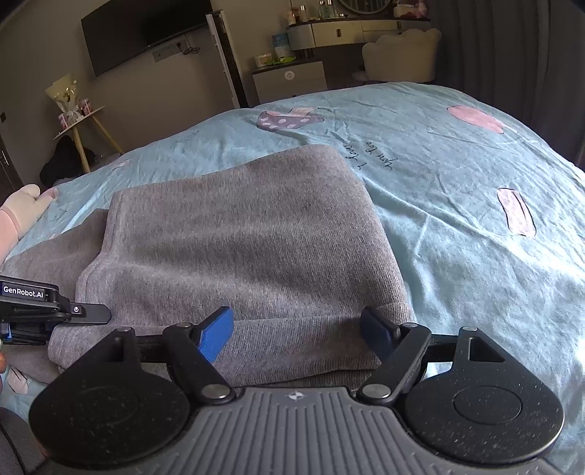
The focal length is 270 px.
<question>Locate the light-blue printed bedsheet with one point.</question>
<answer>457,175</answer>
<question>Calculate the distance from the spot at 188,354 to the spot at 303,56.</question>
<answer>170cm.</answer>
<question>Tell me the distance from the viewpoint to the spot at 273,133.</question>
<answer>45cm.</answer>
